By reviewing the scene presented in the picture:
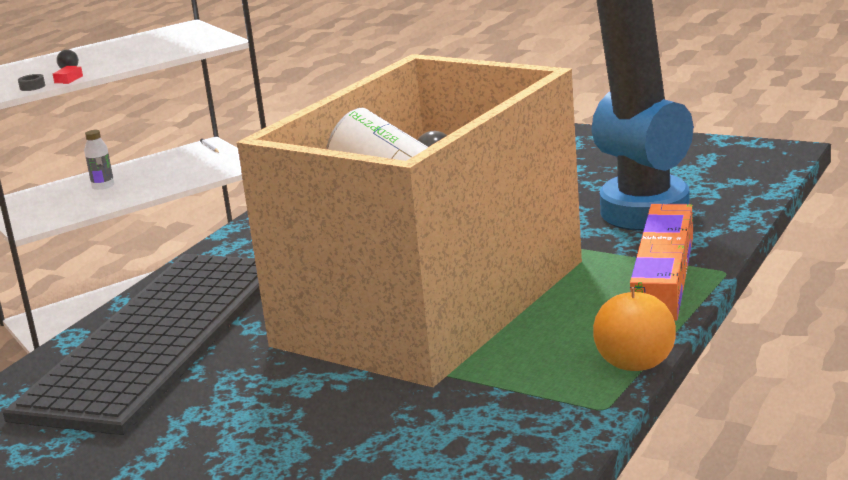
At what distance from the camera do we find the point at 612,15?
1.46m

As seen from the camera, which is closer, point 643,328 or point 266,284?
point 643,328

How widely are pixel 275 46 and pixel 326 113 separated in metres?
3.56

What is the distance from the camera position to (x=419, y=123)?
4.987 feet

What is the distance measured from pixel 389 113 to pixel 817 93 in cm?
264.7

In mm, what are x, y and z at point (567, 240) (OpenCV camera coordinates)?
(154, 1, 1454)

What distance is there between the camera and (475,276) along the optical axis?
1.30 metres

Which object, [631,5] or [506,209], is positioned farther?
[631,5]

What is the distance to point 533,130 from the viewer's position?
135.5cm

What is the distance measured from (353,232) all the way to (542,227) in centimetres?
24.3

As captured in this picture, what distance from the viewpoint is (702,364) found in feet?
8.21

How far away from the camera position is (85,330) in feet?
4.76

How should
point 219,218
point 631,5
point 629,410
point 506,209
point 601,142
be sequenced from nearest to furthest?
1. point 629,410
2. point 506,209
3. point 631,5
4. point 601,142
5. point 219,218

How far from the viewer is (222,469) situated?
3.853 ft

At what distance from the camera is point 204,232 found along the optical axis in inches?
130.69

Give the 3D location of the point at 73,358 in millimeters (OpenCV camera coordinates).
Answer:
(-351, 119, 1357)

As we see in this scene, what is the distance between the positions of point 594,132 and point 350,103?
1.030ft
